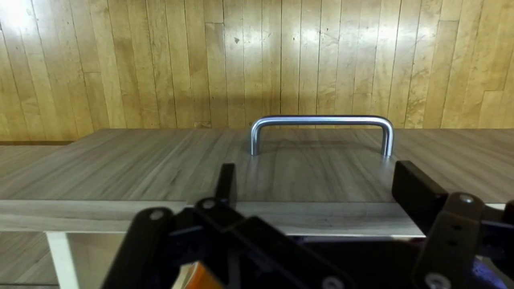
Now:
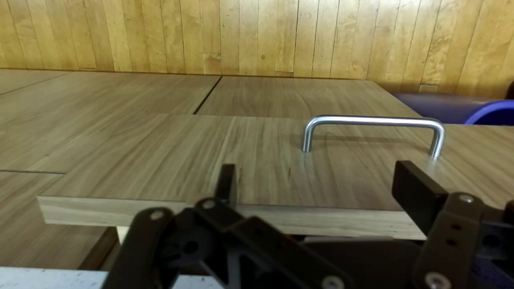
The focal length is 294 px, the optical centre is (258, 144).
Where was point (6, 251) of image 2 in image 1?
out of view
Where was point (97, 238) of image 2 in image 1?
out of view
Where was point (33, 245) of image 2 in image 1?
out of view
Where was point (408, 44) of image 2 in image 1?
[386, 108]
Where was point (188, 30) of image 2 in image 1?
[180, 102]
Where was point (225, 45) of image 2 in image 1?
[215, 114]
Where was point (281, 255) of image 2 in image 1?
on the gripper
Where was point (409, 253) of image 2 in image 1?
on the gripper
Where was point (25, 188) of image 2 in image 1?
out of view
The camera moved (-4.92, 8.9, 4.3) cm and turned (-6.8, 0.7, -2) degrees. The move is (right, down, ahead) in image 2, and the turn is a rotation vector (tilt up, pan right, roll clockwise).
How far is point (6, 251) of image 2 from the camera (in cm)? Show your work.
Same point in image 1: out of view, so can't triangulate
Depth by eye ~ 23.6 cm
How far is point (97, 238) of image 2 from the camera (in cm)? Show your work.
Same point in image 1: out of view, so can't triangulate
Depth by eye ~ 25.3 cm
